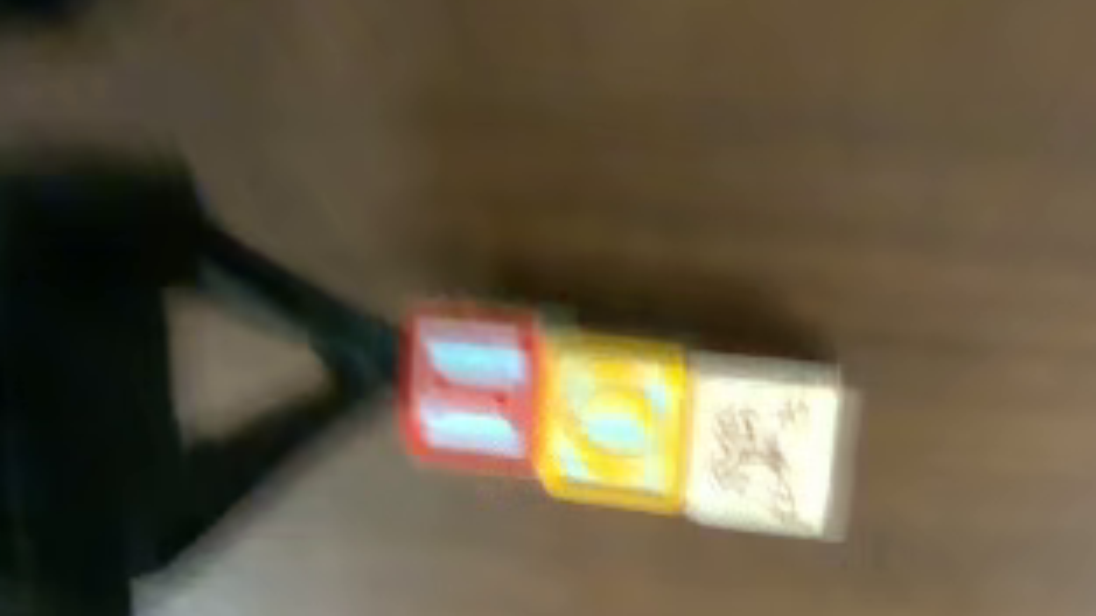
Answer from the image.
Q1. Tell me if the red-bordered block at (470,379) is wider than 0.049 m. Reply YES or NO.
A1. NO.

Q2. Based on this photo, what's the distance between the red-bordered block at (470,379) and the yellow block at (611,421)?
A2. 0.030 m.

